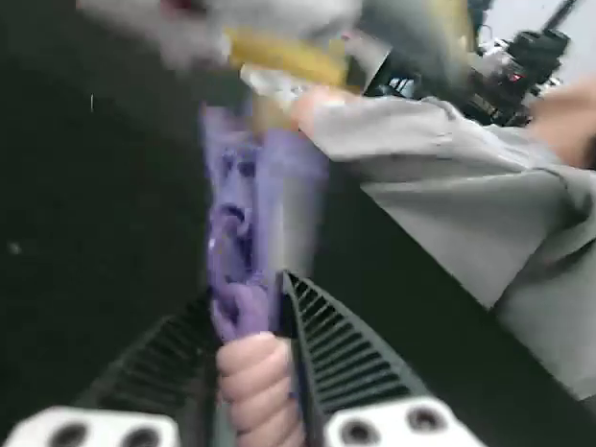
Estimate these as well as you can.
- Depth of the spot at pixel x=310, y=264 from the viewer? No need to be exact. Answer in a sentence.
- The depth is 17 inches.
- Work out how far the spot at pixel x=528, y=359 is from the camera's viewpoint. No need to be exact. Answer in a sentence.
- It's roughly 19 inches from the lens.
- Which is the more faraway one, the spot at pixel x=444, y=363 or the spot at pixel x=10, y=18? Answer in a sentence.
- The spot at pixel x=10, y=18 sits farther back.
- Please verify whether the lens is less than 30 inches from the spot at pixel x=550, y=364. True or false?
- True.
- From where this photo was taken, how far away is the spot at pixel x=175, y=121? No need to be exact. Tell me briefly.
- Roughly 20 inches.
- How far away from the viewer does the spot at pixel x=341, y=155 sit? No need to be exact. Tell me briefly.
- About 24 inches.
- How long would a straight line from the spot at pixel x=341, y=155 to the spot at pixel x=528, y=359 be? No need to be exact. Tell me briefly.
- About 13 inches, straight-line.
